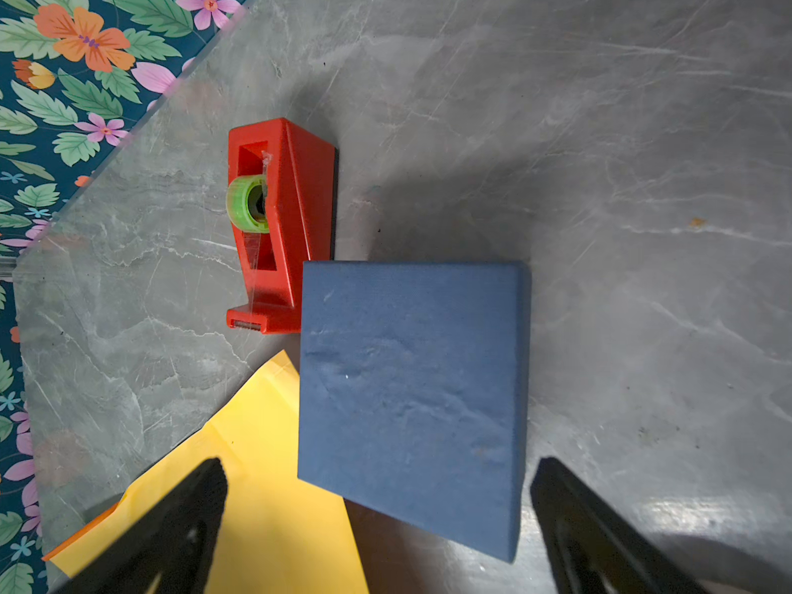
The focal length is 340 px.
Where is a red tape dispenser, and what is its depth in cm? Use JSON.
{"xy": [280, 159], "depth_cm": 23.6}
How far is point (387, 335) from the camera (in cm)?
18.4
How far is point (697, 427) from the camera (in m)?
0.18
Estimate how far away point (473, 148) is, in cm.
23.6
